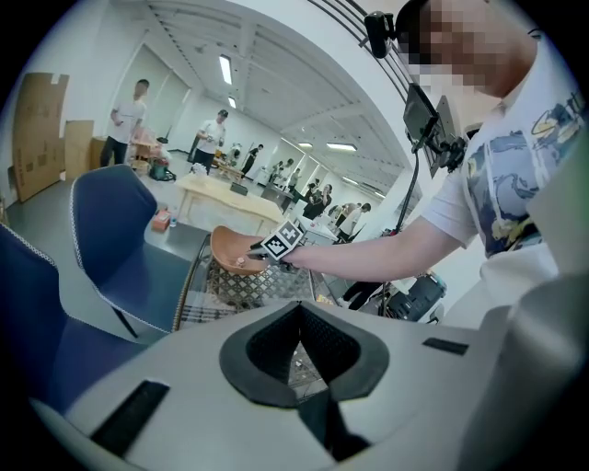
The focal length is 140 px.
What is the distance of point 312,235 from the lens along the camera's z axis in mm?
2081

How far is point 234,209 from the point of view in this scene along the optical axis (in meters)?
1.437

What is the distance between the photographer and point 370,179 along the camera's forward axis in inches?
161.18

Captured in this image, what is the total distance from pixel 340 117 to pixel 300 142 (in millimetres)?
2814

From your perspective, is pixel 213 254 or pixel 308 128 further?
pixel 308 128

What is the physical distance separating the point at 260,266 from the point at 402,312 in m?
2.455

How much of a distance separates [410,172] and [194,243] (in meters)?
3.457

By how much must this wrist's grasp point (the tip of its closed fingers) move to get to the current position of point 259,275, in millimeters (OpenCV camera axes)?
(-154, 114, 430)

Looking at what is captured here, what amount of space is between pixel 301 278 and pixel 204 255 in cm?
43.7

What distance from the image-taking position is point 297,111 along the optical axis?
9.448ft

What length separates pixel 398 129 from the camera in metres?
1.415

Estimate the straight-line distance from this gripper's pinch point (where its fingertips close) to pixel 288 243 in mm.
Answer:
240

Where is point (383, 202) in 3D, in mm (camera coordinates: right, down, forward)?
(1652, -597, 2363)

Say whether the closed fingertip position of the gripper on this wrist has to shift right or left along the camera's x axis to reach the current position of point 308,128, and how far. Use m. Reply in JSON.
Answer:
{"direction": "right", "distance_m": 0.364}

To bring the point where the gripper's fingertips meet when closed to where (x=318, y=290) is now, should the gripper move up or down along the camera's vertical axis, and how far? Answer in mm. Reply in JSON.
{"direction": "down", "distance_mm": 219}

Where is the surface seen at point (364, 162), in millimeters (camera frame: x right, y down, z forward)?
(1952, -2049, 3475)

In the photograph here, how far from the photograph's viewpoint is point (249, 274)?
16.86 inches

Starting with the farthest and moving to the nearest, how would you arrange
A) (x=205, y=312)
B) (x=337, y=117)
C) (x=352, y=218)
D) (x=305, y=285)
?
(x=352, y=218), (x=337, y=117), (x=305, y=285), (x=205, y=312)

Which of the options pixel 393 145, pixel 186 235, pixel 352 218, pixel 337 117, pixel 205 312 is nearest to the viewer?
pixel 205 312

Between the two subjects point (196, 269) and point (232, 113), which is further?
point (232, 113)

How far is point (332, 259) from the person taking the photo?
0.326 metres

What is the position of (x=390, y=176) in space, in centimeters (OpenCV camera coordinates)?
(257.1, -158.5, 321.1)

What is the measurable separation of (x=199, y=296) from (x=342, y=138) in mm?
4083

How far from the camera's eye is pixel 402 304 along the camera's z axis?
1762mm

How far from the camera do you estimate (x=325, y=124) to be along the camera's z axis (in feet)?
9.423

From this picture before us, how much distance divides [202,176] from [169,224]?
0.653 metres

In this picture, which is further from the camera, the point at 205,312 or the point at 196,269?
the point at 196,269
